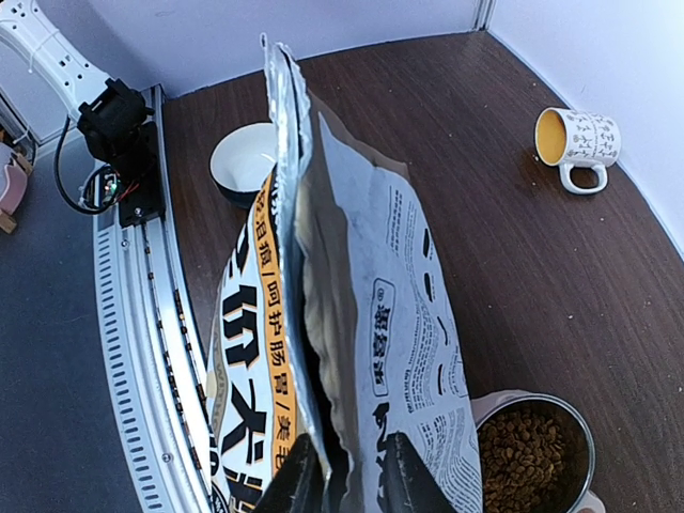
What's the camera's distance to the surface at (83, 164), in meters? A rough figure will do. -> roughly 0.49 m
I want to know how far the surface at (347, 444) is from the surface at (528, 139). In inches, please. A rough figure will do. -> roughly 23 in
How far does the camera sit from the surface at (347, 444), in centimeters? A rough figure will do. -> roughly 8 cm
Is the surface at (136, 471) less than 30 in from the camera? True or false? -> true
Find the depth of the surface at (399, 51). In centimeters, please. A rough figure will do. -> roughly 61 cm
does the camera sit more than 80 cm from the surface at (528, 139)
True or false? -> false
